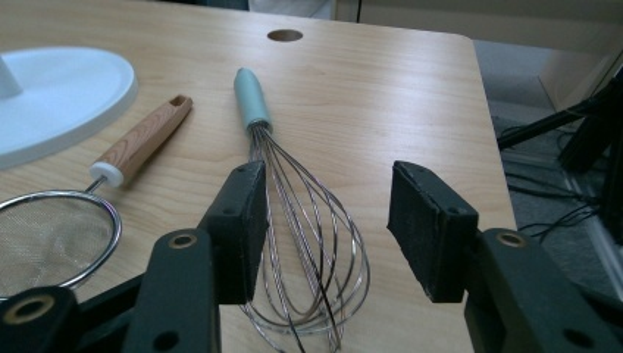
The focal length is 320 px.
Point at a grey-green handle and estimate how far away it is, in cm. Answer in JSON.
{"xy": [250, 96], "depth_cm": 26.3}
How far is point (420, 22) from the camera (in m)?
1.402
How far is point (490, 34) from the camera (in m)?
1.370
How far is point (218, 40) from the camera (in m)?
0.420
